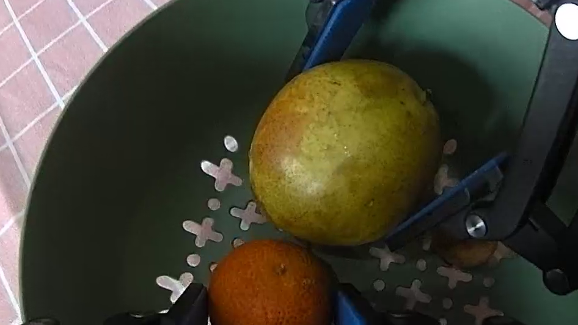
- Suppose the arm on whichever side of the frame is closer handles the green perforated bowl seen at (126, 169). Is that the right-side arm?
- No.
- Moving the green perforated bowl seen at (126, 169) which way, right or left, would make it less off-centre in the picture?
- Right.
